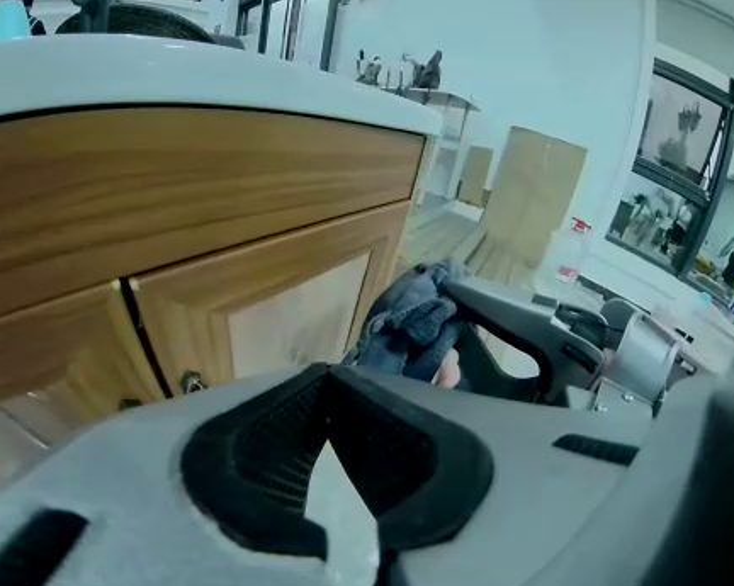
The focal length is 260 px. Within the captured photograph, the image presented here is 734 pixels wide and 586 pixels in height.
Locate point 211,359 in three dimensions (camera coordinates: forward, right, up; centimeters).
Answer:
(15.8, -10.4, -4.9)

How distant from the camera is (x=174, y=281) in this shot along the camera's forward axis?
106mm

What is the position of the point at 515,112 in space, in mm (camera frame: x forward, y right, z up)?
(1608, 1223, 1325)

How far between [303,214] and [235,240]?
2.00 inches

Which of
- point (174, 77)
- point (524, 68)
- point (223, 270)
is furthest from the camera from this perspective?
point (524, 68)

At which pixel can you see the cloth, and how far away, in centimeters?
(408, 320), 17.0 centimeters

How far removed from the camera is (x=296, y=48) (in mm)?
2528

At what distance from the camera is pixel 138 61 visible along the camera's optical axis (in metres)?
0.043

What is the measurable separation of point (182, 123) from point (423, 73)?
177.3 cm

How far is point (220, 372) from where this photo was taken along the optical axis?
0.173 metres

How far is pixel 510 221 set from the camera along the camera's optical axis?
193.2cm

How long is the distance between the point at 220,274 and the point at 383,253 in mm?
197

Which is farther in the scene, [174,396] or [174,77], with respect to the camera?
[174,396]

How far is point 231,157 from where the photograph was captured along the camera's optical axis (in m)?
0.098

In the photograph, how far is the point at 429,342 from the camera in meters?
0.170

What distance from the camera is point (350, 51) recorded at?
2196 mm

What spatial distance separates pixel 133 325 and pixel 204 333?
1.83 inches

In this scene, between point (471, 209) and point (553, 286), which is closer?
point (553, 286)
